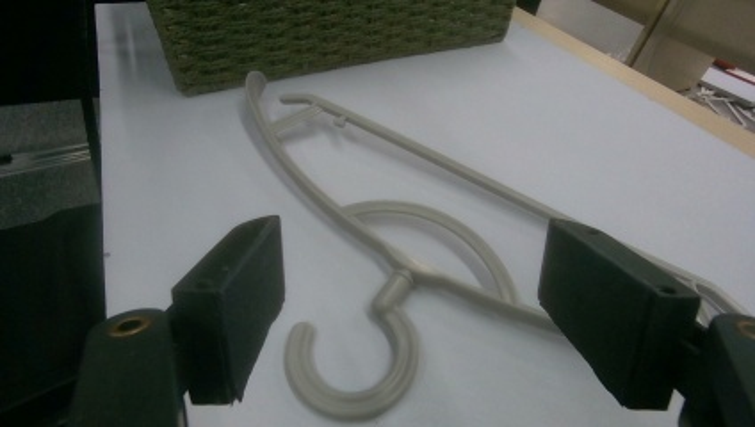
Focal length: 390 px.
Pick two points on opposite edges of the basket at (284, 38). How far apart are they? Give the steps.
Physical span ~ 30.4 cm
Edge pixels: (164, 47), (458, 47)
Span in the image = 458 - 164 = 294 px
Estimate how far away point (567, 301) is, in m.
0.09
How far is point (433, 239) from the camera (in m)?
0.25
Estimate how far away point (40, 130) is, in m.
1.31
